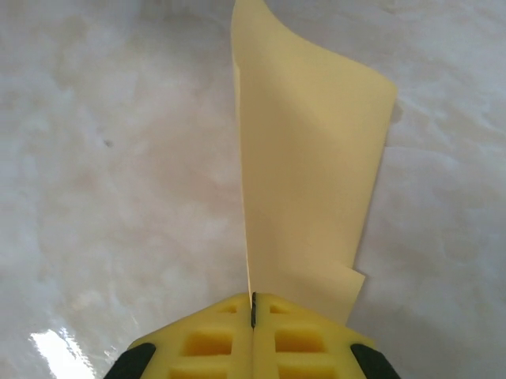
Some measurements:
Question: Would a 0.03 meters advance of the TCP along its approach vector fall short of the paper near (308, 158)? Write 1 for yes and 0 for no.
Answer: 1

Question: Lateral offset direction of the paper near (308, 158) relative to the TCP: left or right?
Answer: right

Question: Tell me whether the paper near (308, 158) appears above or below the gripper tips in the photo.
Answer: above

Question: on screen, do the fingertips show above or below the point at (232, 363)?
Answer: above

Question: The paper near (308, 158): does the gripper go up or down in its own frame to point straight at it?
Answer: up

